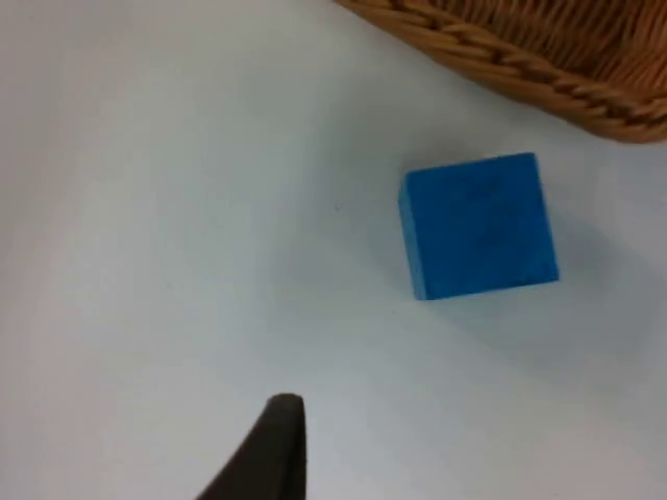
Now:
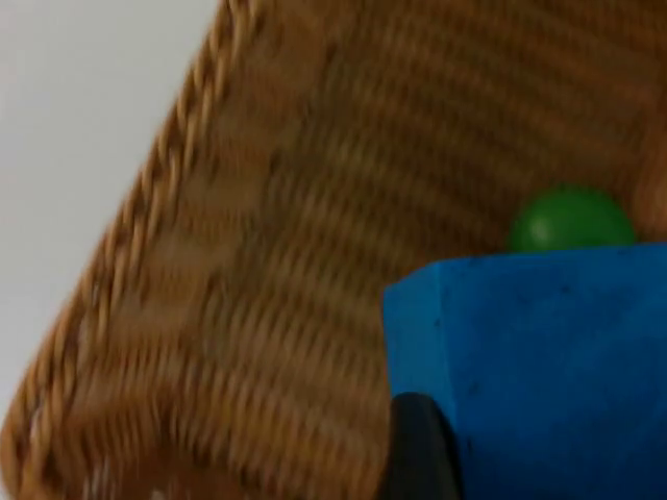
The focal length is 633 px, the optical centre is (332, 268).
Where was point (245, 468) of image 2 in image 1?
out of view
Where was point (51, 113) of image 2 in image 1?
out of view
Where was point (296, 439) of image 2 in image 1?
out of view
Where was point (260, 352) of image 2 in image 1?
out of view
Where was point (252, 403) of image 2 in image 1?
out of view
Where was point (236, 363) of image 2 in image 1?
out of view
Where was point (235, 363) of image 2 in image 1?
out of view
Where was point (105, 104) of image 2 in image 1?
out of view
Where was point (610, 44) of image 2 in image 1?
out of view
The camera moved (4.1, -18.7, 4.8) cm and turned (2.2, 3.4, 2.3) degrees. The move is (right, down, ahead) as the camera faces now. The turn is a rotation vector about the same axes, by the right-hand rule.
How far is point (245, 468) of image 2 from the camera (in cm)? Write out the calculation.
Same point in image 1: out of view, so can't triangulate
Depth by eye ≈ 23.5 cm
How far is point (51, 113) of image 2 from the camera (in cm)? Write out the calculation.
Same point in image 1: out of view, so can't triangulate
Depth by eye ≈ 26.1 cm
